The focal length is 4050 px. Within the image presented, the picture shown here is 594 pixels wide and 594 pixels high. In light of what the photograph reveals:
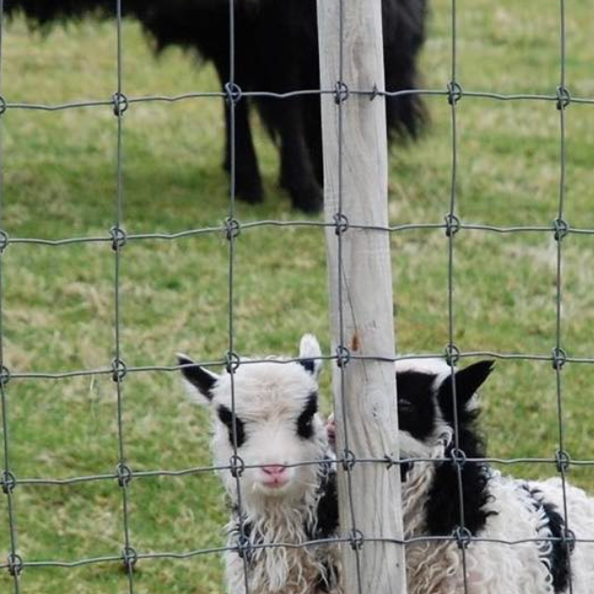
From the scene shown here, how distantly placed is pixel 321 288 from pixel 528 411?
2334 millimetres

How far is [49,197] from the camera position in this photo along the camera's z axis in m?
19.9

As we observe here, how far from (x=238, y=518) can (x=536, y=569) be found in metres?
0.84

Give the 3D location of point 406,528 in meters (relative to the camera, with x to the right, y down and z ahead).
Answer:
(0.26, 0.55, 9.66)

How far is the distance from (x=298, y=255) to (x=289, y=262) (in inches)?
9.5

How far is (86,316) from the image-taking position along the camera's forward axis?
17322 millimetres

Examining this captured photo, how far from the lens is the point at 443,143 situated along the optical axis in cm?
2405

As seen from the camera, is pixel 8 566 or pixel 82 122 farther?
pixel 82 122

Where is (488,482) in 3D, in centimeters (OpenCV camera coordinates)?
(47, 45, 987)

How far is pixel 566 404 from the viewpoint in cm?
1637

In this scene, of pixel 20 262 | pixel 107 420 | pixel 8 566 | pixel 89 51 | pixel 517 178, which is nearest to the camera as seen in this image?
pixel 8 566

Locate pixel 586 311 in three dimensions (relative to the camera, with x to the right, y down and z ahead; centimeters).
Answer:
(131, 7, 1836)

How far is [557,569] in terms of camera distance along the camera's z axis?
33.3 ft

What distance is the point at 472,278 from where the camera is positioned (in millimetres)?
18946

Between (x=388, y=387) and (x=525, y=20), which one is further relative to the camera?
(x=525, y=20)

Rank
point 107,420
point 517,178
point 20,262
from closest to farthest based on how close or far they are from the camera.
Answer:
point 107,420, point 20,262, point 517,178

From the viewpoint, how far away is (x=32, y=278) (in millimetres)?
17928

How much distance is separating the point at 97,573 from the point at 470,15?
17.4m

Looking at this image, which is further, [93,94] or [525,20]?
[525,20]

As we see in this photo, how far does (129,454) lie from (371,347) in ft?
20.6

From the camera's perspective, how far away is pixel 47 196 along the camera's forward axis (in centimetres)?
1997

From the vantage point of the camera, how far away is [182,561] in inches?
538

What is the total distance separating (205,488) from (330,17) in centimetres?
611
